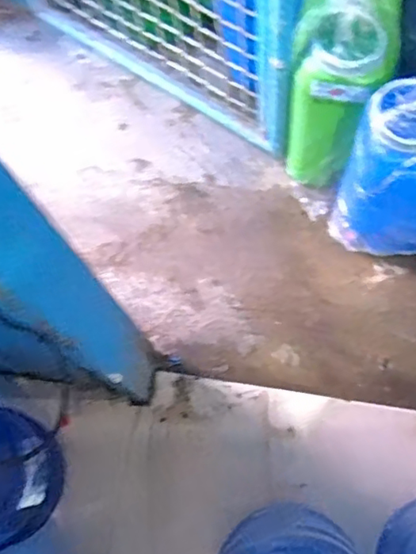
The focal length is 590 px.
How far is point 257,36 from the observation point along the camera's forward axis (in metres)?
1.060

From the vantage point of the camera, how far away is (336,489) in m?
1.134

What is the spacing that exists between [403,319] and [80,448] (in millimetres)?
734

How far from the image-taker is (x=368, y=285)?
129.3cm

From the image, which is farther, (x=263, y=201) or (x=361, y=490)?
(x=263, y=201)

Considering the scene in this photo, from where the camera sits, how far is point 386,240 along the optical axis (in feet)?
3.933

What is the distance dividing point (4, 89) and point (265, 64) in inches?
32.76

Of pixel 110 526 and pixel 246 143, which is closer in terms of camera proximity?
pixel 110 526

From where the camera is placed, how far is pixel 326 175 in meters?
1.301

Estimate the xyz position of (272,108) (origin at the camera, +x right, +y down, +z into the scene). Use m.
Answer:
(0.136, -0.344, 1.223)

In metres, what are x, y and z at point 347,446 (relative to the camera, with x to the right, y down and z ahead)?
(0.285, 0.346, 1.157)

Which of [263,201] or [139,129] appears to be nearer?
[263,201]

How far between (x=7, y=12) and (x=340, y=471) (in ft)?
4.666

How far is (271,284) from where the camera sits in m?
1.308

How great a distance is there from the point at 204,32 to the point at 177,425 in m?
0.783

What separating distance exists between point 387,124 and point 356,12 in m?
0.202

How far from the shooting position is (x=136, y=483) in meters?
1.195

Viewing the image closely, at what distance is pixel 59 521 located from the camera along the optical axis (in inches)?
45.35

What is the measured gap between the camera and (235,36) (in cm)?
112.4

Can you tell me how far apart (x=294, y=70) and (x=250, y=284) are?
18.05 inches

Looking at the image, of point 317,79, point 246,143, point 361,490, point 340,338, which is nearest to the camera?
point 317,79

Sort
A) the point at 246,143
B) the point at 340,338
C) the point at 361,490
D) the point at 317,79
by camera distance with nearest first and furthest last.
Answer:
the point at 317,79 < the point at 361,490 < the point at 340,338 < the point at 246,143

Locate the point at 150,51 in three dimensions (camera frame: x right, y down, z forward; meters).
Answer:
(-0.123, -0.495, 1.340)
